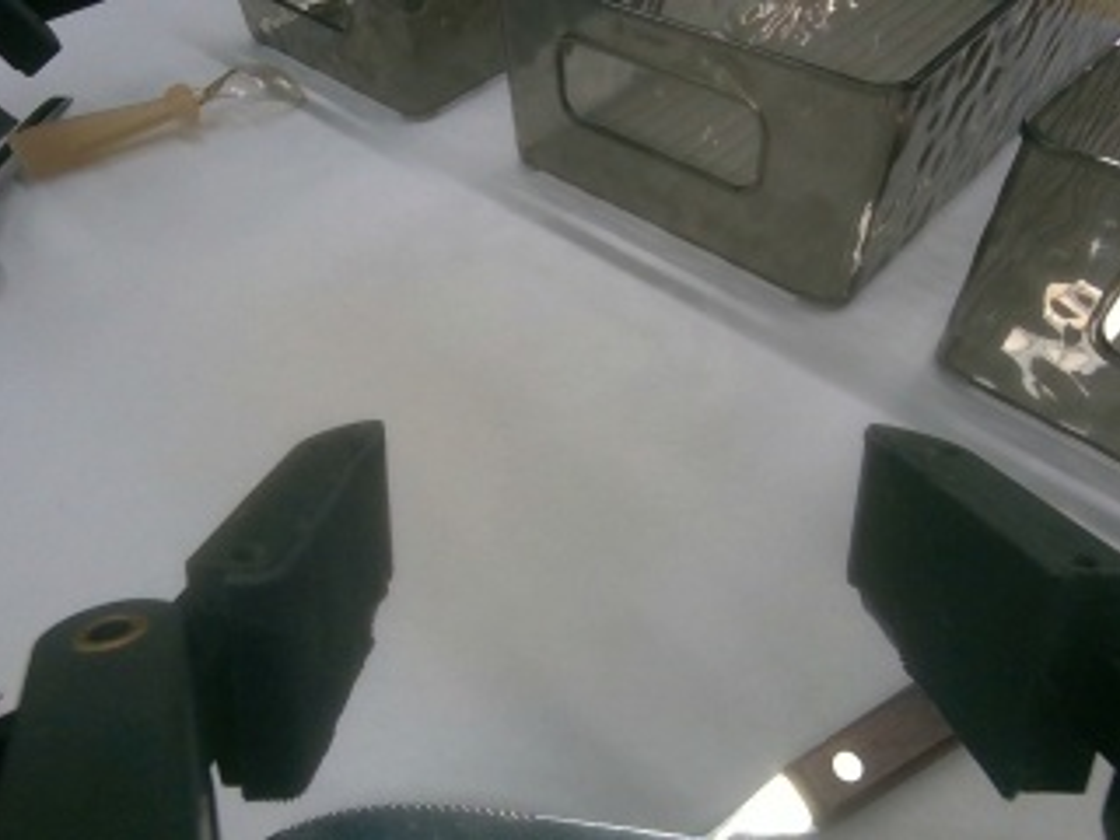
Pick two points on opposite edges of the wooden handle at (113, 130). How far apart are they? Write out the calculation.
Real span ≈ 7.8 cm
Opposite edges: (20, 157), (198, 106)
Span in the image = sqrt((198 - 20)^2 + (157 - 106)^2) = 185 px
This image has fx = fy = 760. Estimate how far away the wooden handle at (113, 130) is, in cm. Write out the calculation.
Depth = focal length * real span / span in the image = 760 * 7.8 / 185 = 32.0 cm
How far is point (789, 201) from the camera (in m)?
0.229
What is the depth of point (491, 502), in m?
0.212
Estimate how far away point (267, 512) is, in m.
0.077
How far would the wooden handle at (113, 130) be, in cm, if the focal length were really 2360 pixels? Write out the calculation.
Depth = focal length * real span / span in the image = 2360 * 7.8 / 185 = 99.5 cm
